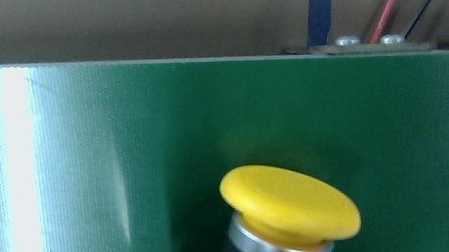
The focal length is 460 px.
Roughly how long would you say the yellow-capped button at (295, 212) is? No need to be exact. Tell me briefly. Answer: I'd say 4 centimetres.
